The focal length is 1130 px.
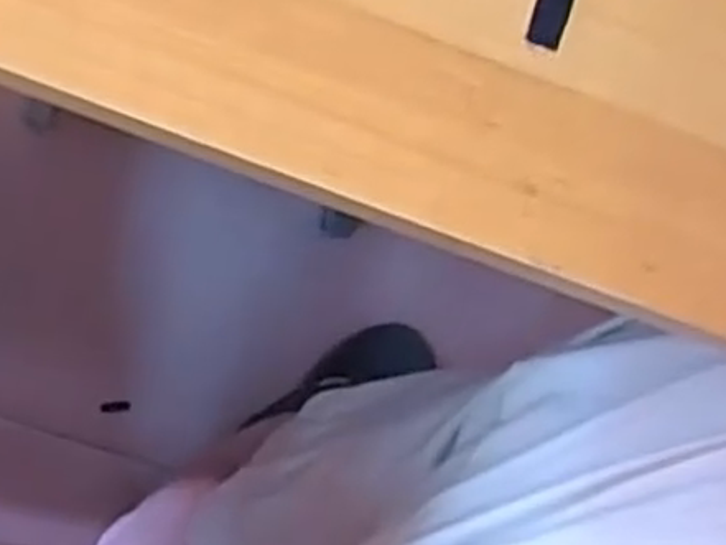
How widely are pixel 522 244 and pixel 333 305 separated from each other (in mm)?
505

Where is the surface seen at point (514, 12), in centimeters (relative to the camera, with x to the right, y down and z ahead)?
(4.1, -7.2, 33.0)

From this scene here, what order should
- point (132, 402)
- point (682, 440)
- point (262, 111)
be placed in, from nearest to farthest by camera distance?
point (262, 111), point (682, 440), point (132, 402)

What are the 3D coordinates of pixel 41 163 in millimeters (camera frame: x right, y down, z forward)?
(-215, -73, 742)

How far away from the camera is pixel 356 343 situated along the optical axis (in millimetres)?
825

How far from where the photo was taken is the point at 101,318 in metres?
0.761

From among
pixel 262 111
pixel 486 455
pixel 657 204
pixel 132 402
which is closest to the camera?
pixel 262 111

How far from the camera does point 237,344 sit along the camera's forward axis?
782 millimetres

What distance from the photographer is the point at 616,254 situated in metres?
0.330

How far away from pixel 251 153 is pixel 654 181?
117mm

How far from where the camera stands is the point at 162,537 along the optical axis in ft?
2.153

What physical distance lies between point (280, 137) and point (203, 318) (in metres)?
0.483

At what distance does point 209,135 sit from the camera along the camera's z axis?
0.976 feet

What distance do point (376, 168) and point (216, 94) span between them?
48mm

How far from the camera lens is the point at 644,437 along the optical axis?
404 millimetres

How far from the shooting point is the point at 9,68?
28.3cm

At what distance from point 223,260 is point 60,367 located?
135mm

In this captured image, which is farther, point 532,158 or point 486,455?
point 486,455

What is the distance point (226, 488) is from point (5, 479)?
0.691 feet

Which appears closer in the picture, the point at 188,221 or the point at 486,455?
the point at 486,455

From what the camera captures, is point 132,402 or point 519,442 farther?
point 132,402

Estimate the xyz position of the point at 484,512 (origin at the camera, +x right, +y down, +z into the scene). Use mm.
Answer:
(44, 88, 415)

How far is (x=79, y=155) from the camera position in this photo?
0.744 meters
